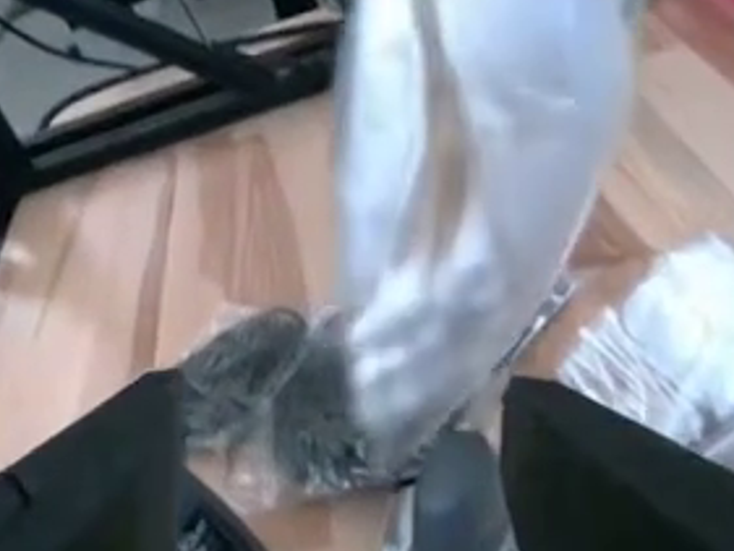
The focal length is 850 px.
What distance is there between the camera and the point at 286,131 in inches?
24.78

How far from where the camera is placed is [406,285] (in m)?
0.111

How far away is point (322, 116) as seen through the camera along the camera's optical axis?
63.1 centimetres

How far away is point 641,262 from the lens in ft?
1.377

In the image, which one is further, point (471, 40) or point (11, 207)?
point (11, 207)

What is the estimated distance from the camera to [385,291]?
0.368ft

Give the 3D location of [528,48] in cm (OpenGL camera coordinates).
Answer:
(1.8, 2.6, -9.9)

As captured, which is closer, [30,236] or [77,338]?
[77,338]

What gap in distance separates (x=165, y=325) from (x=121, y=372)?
0.130ft

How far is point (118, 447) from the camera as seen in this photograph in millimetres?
78

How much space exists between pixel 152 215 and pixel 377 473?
31.4 cm

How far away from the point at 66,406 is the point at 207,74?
0.301 meters

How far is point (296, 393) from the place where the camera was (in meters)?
0.381

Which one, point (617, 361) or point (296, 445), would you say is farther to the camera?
point (296, 445)

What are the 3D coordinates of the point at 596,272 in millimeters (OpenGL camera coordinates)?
(108, 1, -421)

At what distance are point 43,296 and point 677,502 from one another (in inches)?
20.86

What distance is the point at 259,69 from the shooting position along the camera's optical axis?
652mm
